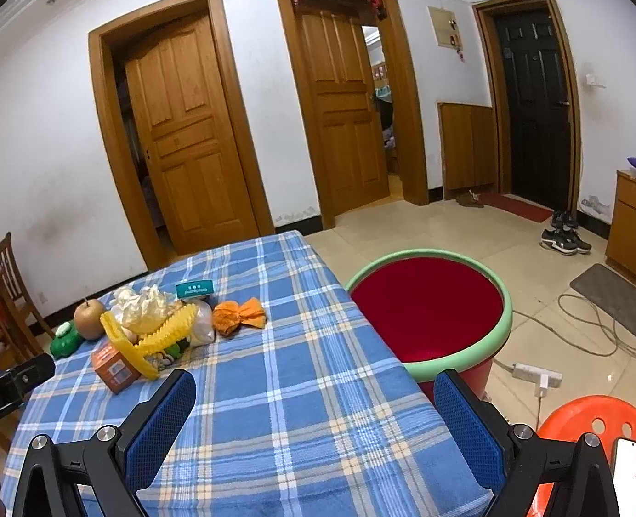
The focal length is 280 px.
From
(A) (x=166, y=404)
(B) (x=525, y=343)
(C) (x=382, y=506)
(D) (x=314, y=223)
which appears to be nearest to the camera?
(A) (x=166, y=404)

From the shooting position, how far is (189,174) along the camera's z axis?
197.7 centimetres

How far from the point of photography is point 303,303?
13.91 inches

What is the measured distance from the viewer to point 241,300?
0.386 meters

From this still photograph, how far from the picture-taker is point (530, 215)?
1.825 metres

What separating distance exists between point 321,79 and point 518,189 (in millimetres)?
2114

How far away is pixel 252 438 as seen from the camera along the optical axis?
0.624 feet

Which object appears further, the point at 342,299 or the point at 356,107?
the point at 356,107

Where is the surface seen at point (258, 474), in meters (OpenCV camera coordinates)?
(-0.044, 0.156, 0.160)

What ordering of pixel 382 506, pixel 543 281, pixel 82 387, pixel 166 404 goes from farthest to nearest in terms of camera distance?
pixel 543 281
pixel 82 387
pixel 382 506
pixel 166 404

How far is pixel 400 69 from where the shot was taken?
72.88 inches

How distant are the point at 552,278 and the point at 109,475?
164.3 cm

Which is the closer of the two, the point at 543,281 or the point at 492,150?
the point at 543,281

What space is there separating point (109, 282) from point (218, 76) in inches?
67.39

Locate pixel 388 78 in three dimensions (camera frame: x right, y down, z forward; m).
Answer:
(0.590, -1.547, 2.019)

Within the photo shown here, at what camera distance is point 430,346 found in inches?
19.53

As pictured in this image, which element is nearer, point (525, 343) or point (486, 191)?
point (525, 343)

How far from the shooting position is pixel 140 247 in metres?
1.740

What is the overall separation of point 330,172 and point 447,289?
6.430 feet

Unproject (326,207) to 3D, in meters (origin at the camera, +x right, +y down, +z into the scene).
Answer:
(0.063, -0.378, 2.101)

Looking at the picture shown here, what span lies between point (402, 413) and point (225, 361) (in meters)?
0.189

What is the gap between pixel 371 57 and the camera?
7.927 feet

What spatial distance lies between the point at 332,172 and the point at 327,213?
1.323ft
